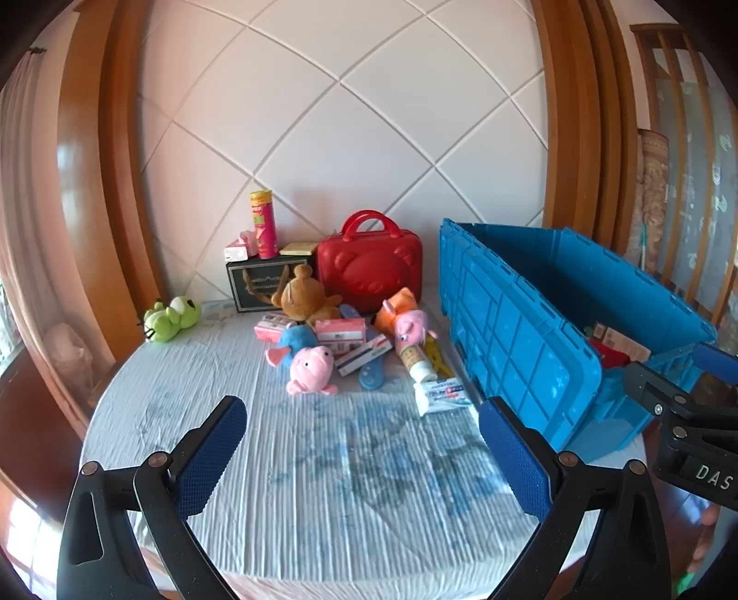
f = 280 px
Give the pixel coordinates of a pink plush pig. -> (310,368)
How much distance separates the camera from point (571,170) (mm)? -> Looks like 693 mm.
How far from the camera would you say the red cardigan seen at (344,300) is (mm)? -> No red cardigan in view, so I can't say.
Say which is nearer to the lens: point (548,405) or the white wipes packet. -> Point (548,405) is closest.
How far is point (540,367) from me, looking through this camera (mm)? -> Point (540,367) sits about 259 mm away.
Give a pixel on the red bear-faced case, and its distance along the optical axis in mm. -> (369,260), 734 mm
